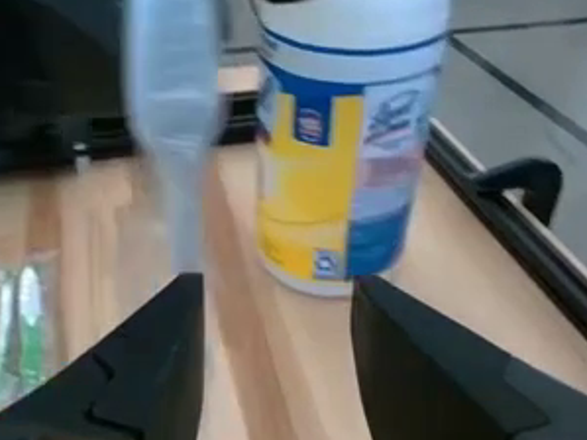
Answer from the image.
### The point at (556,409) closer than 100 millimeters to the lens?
Yep

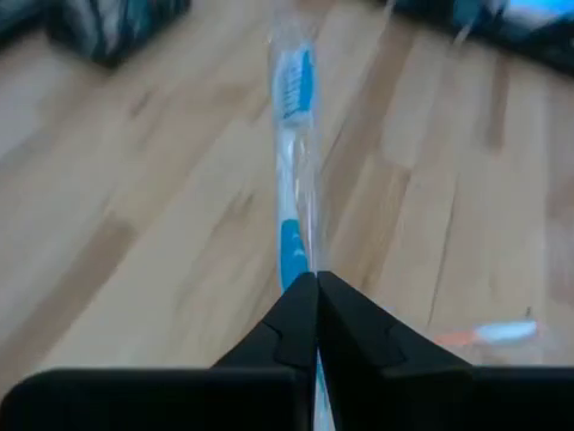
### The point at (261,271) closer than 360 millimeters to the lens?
Yep

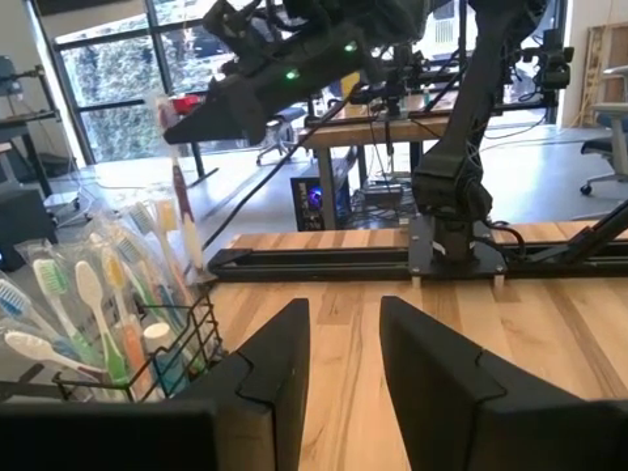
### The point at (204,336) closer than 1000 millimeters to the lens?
Yep

